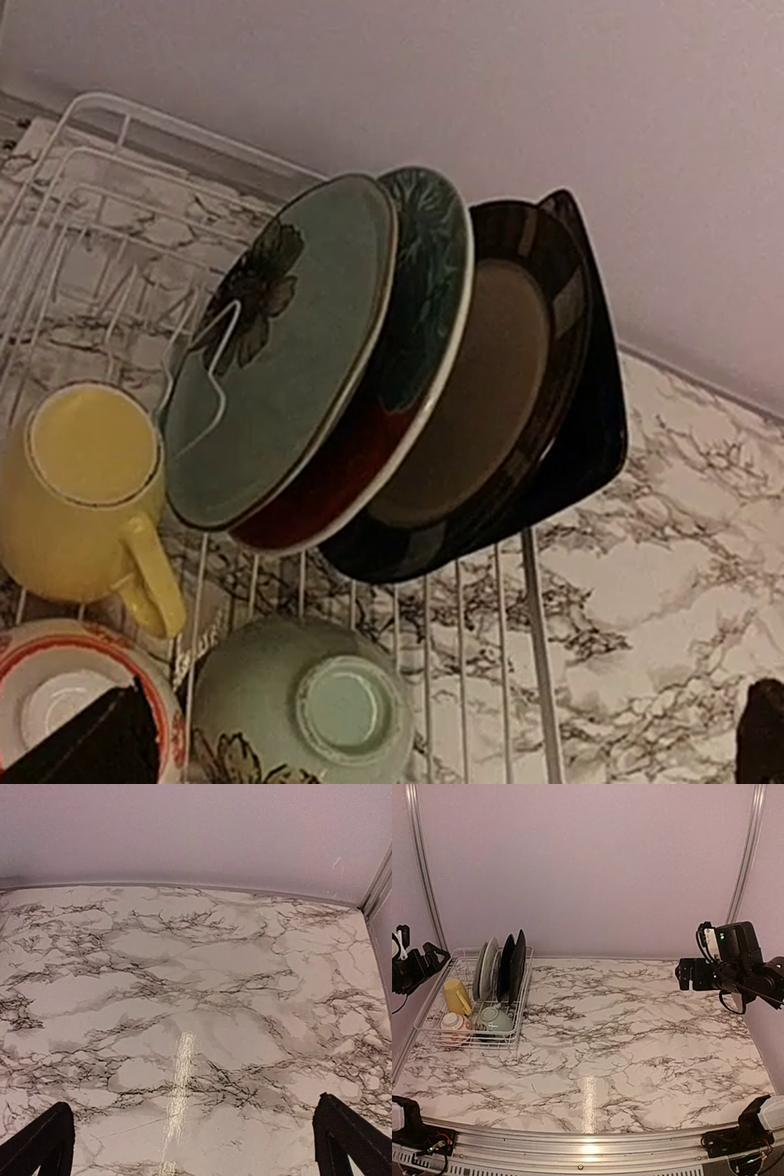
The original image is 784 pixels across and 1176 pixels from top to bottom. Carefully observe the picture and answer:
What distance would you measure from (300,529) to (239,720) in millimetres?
96

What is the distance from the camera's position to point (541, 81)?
1.624ft

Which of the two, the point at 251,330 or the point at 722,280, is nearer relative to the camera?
the point at 251,330

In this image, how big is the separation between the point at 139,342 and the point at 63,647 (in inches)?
8.85

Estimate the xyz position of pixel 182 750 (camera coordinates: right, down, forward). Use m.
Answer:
(-0.096, 0.161, 0.282)

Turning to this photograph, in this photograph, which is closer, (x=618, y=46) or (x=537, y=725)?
(x=537, y=725)

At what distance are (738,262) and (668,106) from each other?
211mm

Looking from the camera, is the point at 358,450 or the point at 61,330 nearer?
the point at 358,450

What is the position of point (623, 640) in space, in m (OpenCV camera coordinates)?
(0.180, 0.197, 0.510)

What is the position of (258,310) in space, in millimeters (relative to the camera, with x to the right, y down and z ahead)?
(-73, -44, 379)

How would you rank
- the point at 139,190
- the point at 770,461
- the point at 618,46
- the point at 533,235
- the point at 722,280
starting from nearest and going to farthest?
the point at 533,235 < the point at 618,46 < the point at 139,190 < the point at 722,280 < the point at 770,461

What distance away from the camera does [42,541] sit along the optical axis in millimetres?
259

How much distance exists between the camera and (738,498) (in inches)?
27.27

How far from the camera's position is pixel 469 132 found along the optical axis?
539 millimetres

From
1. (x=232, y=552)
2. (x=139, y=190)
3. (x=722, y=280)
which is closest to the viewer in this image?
(x=232, y=552)

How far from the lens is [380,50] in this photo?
0.48 m

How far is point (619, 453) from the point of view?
28.9 centimetres

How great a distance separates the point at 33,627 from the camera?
0.905 ft

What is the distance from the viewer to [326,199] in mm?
366

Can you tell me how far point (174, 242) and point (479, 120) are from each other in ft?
0.84

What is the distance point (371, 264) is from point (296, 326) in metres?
0.05

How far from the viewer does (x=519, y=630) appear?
0.47 m

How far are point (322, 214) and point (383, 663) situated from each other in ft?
0.77
